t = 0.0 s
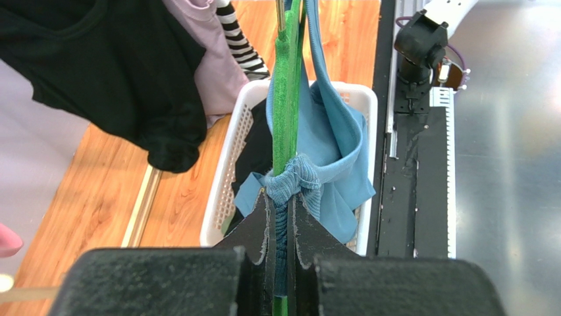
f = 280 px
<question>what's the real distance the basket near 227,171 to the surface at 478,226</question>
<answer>45.7 centimeters</answer>
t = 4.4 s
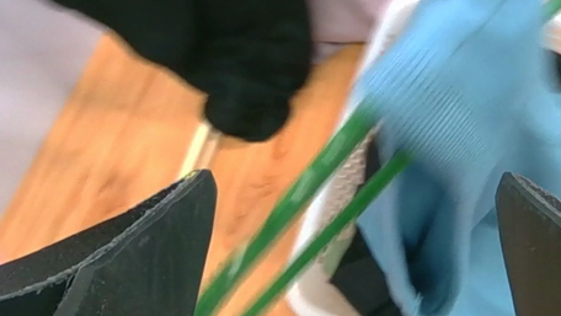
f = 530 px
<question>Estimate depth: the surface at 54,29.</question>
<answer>75.3 centimeters</answer>
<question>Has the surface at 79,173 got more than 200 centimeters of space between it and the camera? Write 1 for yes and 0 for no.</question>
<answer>0</answer>
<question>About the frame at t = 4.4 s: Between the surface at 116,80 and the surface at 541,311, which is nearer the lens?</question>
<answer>the surface at 541,311</answer>
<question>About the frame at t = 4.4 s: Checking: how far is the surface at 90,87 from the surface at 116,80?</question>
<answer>4.2 centimeters</answer>
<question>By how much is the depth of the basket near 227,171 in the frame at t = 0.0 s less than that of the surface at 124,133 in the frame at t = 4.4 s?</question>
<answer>22.9 centimeters</answer>
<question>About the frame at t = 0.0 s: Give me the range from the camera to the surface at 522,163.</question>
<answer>52.5 centimeters</answer>
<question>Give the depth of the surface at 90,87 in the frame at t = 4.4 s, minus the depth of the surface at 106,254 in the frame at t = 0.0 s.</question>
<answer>76.0 centimeters</answer>
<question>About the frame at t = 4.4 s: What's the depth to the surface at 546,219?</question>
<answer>10.1 centimeters</answer>
